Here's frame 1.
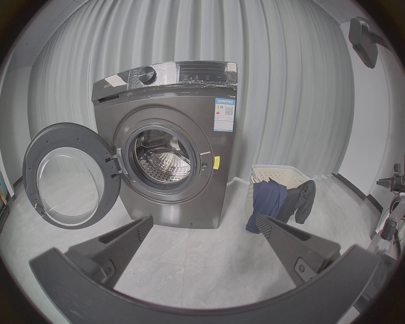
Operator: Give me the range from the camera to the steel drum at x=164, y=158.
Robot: 29.4 inches, roughly.
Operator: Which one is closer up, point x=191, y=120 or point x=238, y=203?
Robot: Point x=191, y=120 sits closer.
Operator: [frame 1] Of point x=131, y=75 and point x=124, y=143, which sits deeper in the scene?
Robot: Point x=124, y=143 is farther.
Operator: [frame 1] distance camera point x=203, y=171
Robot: I'd say 17.4 inches.
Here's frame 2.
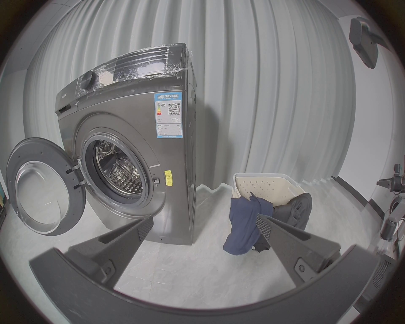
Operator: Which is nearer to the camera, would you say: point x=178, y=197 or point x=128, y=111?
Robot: point x=128, y=111
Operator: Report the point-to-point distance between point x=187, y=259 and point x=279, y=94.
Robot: About 51.5 inches, straight-line.
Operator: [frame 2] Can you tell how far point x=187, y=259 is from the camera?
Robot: Somewhere near 17.9 inches.
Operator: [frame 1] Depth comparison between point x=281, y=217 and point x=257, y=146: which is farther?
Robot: Point x=257, y=146 is deeper.
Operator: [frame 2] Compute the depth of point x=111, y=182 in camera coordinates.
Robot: 17.6 inches from the camera.
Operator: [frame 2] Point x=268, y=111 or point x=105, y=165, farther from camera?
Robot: Point x=268, y=111 lies farther out.
